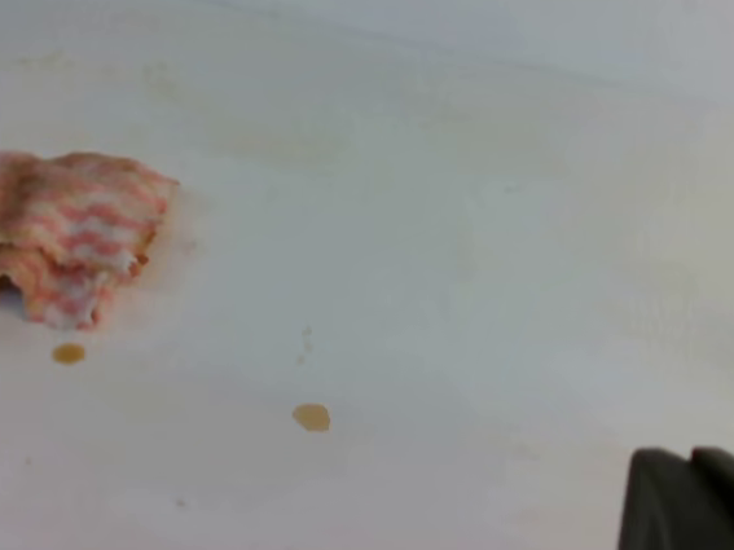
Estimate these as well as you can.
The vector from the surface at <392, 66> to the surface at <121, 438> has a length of 346 millimetres.
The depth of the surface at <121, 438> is 279 millimetres.
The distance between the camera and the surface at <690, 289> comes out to 405 millimetres.
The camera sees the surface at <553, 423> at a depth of 320 millimetres.
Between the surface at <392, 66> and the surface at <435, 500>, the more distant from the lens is the surface at <392, 66>.
